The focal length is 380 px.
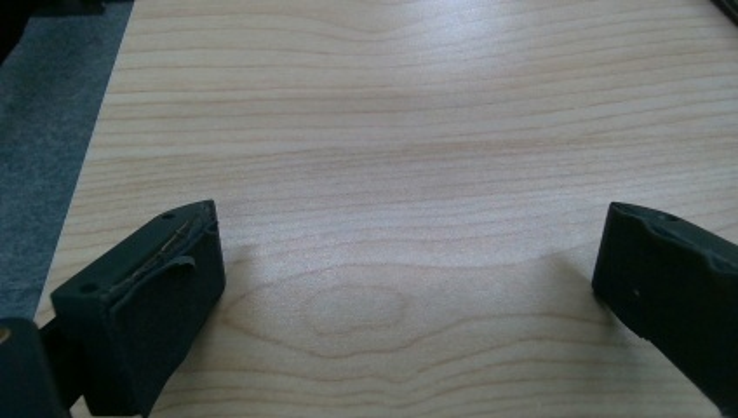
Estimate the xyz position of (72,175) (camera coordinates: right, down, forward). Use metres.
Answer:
(-0.647, -0.075, 0.815)

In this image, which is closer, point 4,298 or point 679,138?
point 679,138

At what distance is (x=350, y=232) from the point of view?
10.2 cm

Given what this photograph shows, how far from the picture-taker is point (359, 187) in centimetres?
10.7

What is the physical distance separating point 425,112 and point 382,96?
1.5cm

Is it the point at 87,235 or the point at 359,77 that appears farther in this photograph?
the point at 359,77

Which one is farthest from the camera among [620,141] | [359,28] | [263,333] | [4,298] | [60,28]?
[60,28]

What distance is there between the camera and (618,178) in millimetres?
108

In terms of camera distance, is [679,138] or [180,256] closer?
[180,256]

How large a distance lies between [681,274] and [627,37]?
0.10 m

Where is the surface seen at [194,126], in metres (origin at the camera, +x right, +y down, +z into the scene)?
(-0.054, -0.026, 0.117)

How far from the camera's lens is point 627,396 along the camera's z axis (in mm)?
84

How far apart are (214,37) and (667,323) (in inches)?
5.90

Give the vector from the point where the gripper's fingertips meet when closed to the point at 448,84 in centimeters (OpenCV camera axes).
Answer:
(1.6, -4.2, 1.1)

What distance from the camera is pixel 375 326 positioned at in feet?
0.30

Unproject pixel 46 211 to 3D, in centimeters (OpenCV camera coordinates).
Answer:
(-67.3, 0.5, 78.0)

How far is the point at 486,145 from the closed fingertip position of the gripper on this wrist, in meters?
0.03

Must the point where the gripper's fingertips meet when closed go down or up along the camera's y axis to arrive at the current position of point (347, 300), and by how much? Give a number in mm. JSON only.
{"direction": "down", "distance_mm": 21}

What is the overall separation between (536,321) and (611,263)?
0.02 meters

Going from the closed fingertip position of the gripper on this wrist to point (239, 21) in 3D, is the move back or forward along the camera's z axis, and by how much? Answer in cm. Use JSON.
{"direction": "forward", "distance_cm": 2.4}

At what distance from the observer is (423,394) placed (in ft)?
0.28

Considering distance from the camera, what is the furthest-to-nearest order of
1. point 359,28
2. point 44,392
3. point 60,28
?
point 60,28 > point 359,28 > point 44,392

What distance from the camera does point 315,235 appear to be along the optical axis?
0.10 meters

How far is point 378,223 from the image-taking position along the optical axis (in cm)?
10.3

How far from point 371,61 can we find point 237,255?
76mm

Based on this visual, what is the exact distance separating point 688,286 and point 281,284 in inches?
3.28

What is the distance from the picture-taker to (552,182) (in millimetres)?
107
